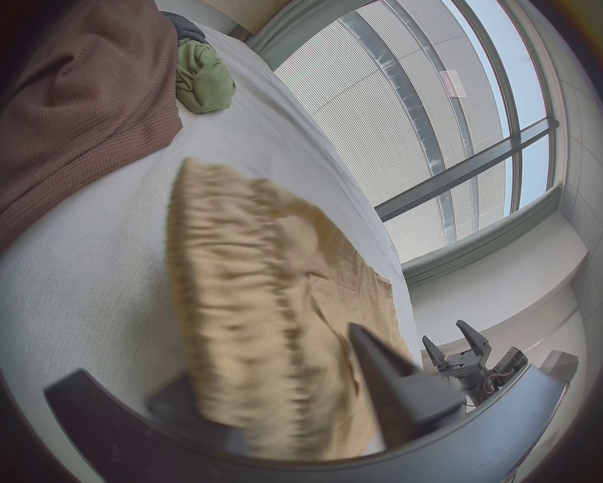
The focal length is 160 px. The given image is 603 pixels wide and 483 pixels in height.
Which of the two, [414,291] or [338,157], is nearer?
[338,157]

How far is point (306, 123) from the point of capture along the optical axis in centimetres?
54.8

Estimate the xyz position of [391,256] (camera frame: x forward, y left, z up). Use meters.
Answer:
(0.816, -0.486, -0.077)

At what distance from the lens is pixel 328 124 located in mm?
967

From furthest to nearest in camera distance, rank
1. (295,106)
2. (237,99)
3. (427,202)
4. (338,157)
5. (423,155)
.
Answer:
(427,202)
(423,155)
(338,157)
(295,106)
(237,99)

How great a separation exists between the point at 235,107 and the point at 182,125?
12.9 centimetres

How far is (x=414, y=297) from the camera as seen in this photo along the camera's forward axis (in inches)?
64.91

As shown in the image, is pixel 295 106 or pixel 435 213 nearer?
pixel 295 106

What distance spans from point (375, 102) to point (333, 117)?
309mm

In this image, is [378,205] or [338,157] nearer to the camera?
[338,157]

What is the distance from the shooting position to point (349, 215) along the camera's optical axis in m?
0.397

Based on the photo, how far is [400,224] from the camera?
134.9cm

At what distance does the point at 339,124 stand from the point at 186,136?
3.821 ft

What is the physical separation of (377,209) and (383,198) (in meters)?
0.114

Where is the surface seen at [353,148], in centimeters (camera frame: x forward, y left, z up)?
(106.9, -37.8, 68.5)

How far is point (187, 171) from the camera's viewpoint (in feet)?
0.341

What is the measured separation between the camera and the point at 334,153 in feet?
2.299

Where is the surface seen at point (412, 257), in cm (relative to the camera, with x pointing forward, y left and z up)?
(157.8, -121.4, -16.6)

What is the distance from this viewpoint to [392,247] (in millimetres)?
1154

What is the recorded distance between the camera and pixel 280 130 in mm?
283

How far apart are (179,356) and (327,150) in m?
0.712

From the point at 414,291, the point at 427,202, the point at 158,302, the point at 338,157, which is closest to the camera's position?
the point at 158,302

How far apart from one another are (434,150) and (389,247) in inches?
35.52
